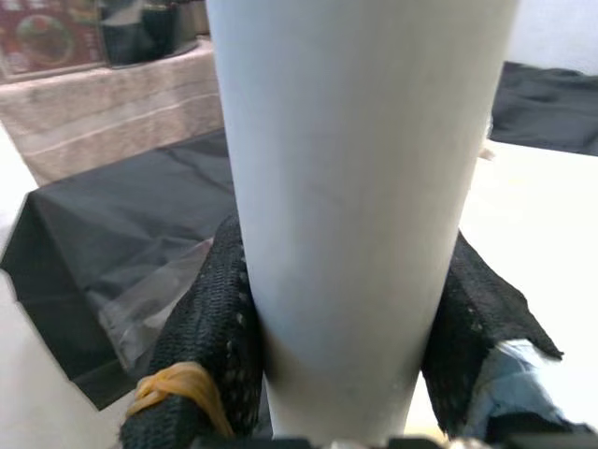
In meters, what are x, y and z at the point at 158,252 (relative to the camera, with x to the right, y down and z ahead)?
(-0.125, 0.029, 0.334)

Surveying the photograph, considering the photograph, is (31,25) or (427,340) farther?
(31,25)

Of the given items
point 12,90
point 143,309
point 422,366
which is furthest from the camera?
point 12,90

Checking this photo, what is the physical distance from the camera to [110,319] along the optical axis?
0.901 ft

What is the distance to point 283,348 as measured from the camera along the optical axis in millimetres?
65

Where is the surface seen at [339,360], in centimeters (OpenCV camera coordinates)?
(0.7, 2.3, 6.1)

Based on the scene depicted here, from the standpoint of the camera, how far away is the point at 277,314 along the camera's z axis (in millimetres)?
61

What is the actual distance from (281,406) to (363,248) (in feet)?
0.150

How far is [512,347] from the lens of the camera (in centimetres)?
5.5

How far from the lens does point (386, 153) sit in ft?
0.172

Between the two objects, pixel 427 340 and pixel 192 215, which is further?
pixel 192 215

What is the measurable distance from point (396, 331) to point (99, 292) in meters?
0.298

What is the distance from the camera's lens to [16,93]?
0.652 metres

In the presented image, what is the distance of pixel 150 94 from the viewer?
2.726ft

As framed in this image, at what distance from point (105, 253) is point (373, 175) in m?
0.339

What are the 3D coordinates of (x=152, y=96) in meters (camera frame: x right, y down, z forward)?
(-0.327, -0.274, 0.836)

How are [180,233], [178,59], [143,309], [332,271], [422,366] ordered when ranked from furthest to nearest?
1. [178,59]
2. [180,233]
3. [143,309]
4. [422,366]
5. [332,271]

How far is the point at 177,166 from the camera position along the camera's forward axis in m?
0.460

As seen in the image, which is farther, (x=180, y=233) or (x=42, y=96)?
(x=42, y=96)

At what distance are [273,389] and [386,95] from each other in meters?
0.062

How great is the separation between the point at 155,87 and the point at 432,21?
899 millimetres

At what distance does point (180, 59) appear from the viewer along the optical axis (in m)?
0.854

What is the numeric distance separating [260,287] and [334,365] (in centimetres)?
1.8
